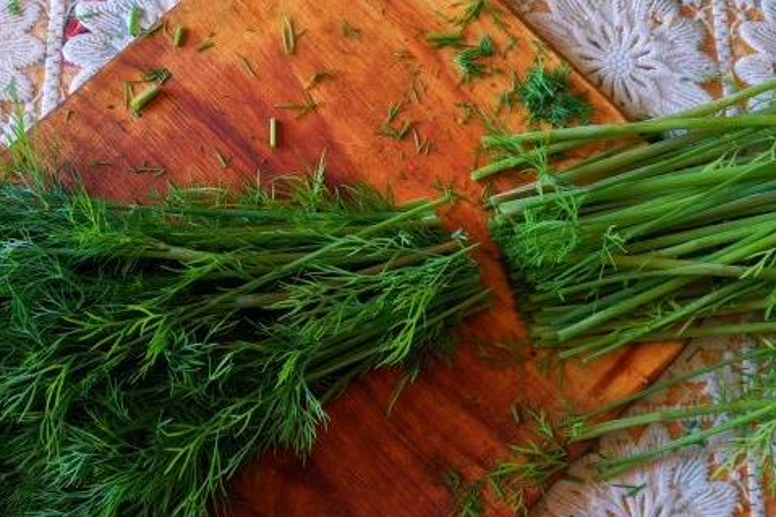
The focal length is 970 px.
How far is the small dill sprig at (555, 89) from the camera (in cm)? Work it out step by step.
Edges: (506, 99), (587, 99)
Real size ≈ 3.0 cm
Apparent size = 587 − 506 = 81 px
Depth = focal length × real size / apparent size = 970 × 3.0 / 81 = 35.9 cm
